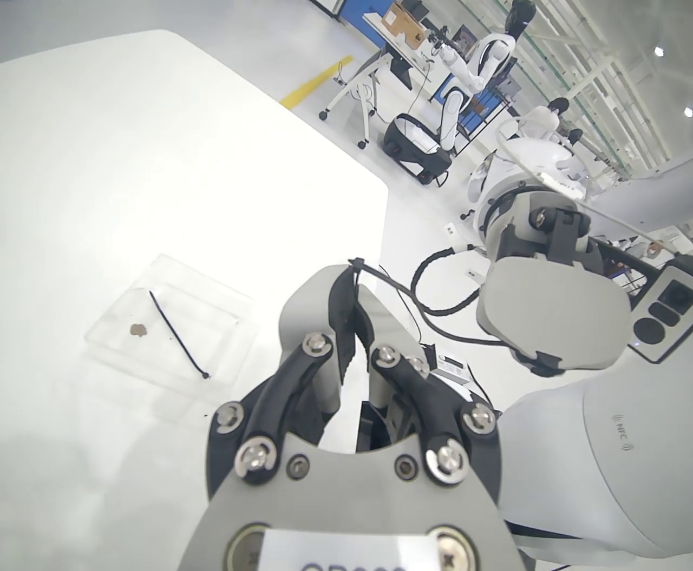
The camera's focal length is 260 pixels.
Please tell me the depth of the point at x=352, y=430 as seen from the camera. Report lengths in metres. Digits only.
0.283
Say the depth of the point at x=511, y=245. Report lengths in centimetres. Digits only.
14.3
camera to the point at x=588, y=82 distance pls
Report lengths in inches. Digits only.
159.2
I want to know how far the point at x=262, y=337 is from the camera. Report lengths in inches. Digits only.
11.3
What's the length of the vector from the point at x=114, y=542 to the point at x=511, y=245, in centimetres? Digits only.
31.2
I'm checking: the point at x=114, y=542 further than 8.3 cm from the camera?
Yes
